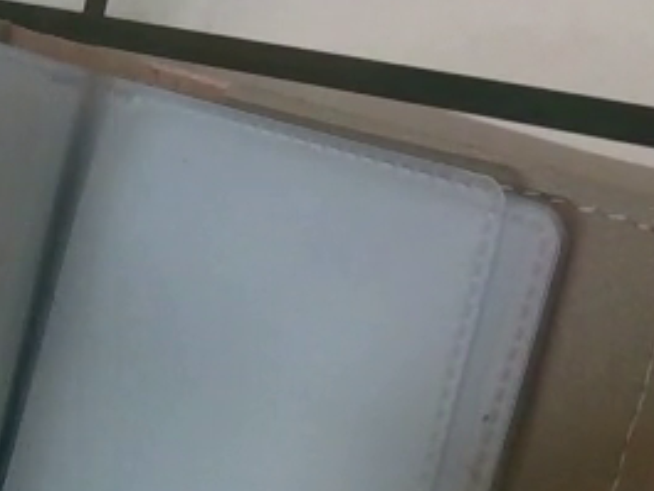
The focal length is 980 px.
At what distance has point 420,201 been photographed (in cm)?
9.5

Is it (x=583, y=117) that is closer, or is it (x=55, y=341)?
(x=583, y=117)

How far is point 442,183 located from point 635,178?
19 mm

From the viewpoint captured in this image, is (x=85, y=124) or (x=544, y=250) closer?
(x=544, y=250)

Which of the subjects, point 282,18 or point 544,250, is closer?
point 544,250

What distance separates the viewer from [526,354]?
0.089 meters

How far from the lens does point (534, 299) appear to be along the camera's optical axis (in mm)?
88

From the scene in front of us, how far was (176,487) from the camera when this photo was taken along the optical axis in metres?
0.109

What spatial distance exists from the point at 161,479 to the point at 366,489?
2.6 cm

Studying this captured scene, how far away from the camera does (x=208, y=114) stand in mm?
111

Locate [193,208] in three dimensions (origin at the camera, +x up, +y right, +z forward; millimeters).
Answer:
(4, -14, 110)

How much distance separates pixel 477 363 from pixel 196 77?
0.182ft

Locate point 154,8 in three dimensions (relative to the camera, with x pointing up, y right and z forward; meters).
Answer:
(0.030, -0.021, 0.130)

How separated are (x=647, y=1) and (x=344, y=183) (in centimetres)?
3.5

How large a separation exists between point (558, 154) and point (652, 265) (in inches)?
0.63

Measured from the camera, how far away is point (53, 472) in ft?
0.388

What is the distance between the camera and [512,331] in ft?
0.293

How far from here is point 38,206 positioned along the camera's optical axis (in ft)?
0.381

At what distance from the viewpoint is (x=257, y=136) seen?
0.349 feet

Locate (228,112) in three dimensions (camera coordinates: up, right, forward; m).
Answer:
(0.015, -0.011, 0.112)
